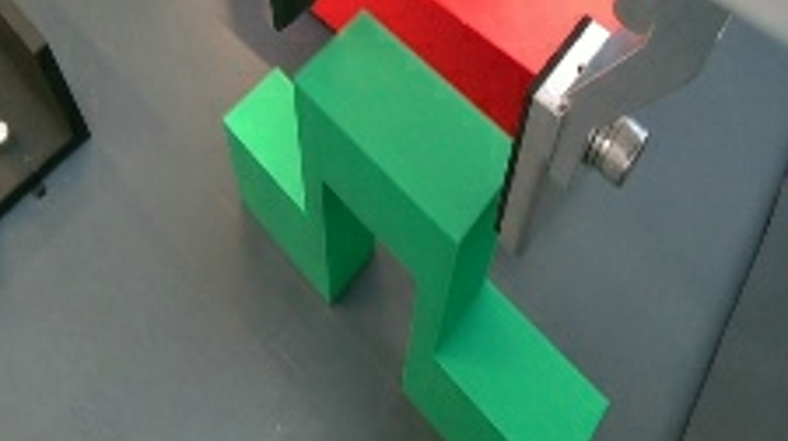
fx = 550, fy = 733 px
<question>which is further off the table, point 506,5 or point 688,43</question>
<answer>point 688,43</answer>
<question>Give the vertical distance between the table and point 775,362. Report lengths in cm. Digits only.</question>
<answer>2.6</answer>
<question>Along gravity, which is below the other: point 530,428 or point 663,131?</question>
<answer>point 663,131</answer>
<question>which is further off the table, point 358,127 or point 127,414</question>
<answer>point 358,127</answer>
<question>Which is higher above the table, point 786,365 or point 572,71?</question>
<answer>point 572,71</answer>
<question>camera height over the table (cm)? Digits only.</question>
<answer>21.7</answer>
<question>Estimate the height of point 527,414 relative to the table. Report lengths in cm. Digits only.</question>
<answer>4.4</answer>
